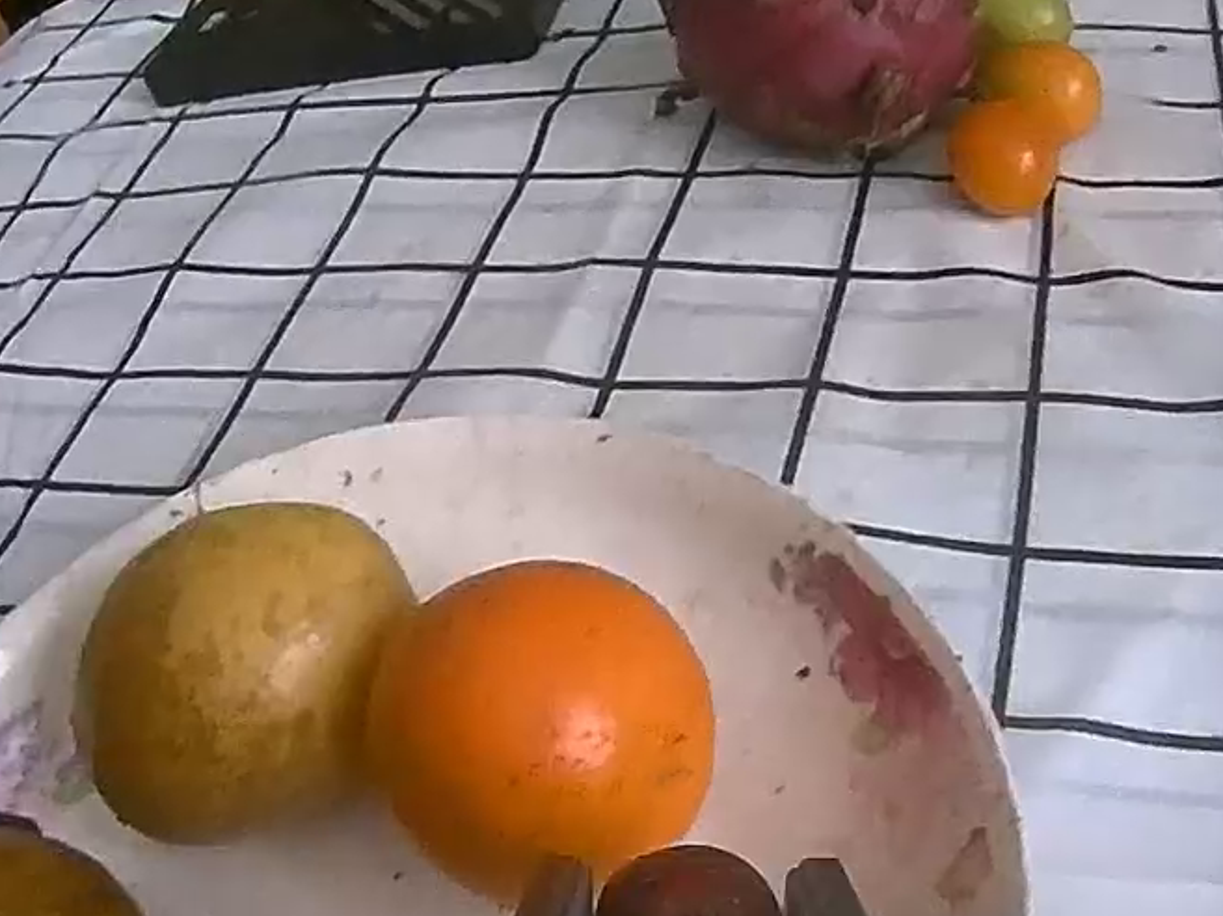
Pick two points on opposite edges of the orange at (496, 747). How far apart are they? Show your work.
Real size ≈ 5.1 cm
Edges: (387, 805), (693, 644)
Apparent size = √((693 - 387)² + (805 - 644)²) = 346 px
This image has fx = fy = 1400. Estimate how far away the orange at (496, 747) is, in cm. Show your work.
Distance from the camera = focal length × real size / apparent size = 1400 × 5.1 / 346 = 20.6 cm
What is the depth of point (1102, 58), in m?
0.364
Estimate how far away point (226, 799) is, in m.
0.209
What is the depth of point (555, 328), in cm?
32.6
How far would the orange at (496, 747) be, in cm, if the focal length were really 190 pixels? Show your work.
Distance from the camera = focal length × real size / apparent size = 190 × 5.1 / 346 = 2.8 cm
